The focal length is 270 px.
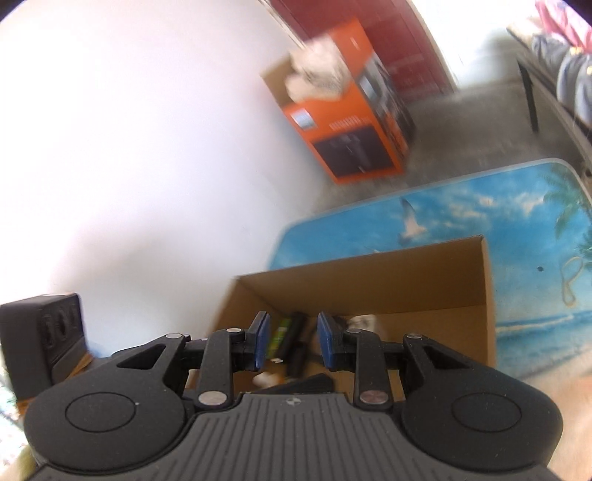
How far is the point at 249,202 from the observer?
1.109 meters

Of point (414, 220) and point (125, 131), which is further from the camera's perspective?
point (125, 131)

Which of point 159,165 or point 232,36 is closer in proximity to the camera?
point 159,165

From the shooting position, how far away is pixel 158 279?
81.1 centimetres

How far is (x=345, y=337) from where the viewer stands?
9.3 centimetres

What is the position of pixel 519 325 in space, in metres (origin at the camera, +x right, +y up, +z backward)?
(0.222, -0.073, -0.197)

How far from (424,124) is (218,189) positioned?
3.768 ft

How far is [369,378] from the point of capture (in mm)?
64

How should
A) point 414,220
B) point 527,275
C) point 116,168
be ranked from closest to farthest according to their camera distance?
point 527,275, point 414,220, point 116,168

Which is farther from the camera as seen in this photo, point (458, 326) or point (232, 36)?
point (232, 36)

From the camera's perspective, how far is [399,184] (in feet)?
3.751

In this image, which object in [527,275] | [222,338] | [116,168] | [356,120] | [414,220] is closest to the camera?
[222,338]

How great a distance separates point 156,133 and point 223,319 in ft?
2.598

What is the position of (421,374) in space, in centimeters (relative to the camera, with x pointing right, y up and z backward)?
(3.5, -3.3, -6.4)

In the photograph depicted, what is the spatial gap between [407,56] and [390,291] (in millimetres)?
1660

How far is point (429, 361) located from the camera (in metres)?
0.069

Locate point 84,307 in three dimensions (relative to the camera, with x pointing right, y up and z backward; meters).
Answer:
(-0.609, -0.162, -0.620)

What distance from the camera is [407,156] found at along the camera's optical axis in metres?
1.189

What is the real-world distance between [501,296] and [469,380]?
242mm

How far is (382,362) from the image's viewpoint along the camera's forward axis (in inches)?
2.79

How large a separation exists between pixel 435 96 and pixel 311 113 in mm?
946

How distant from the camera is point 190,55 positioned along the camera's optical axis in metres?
0.893

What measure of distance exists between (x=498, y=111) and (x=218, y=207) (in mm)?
1420
